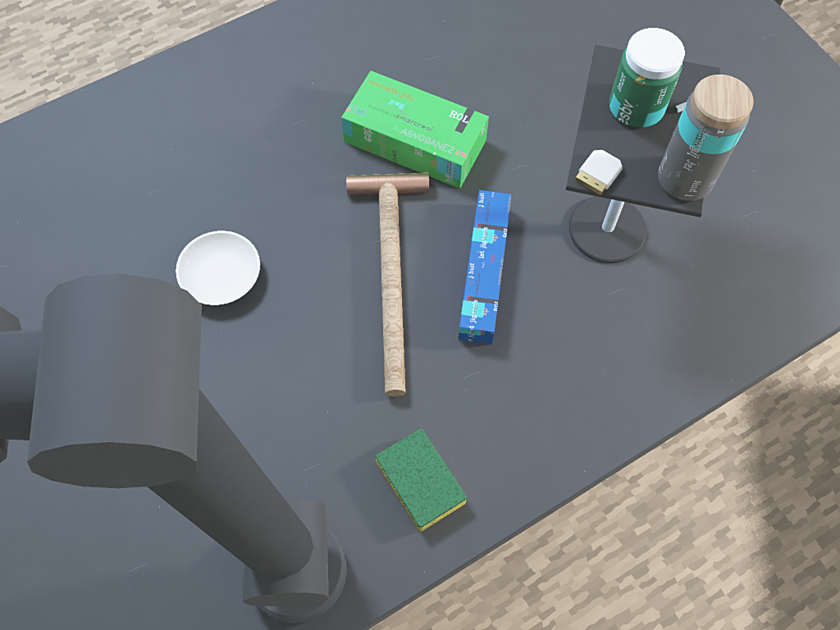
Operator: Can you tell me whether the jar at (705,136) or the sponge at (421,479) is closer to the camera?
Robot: The jar.
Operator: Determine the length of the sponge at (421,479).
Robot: About 10.2 centimetres.
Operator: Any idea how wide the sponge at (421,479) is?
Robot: About 6.6 centimetres.
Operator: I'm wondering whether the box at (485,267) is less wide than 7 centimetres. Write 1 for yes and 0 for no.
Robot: 1
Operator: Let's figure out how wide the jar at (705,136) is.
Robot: About 5.8 centimetres.
